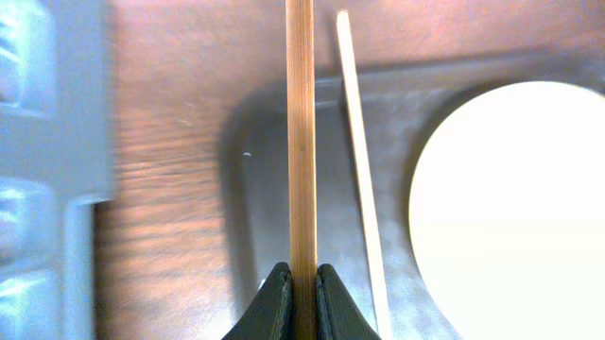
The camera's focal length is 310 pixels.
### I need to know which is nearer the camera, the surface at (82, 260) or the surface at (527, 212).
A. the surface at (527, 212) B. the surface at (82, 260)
B

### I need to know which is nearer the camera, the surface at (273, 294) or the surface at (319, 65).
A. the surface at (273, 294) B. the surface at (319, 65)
A

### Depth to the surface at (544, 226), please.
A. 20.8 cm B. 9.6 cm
A

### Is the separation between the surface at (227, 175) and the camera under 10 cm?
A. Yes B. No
B

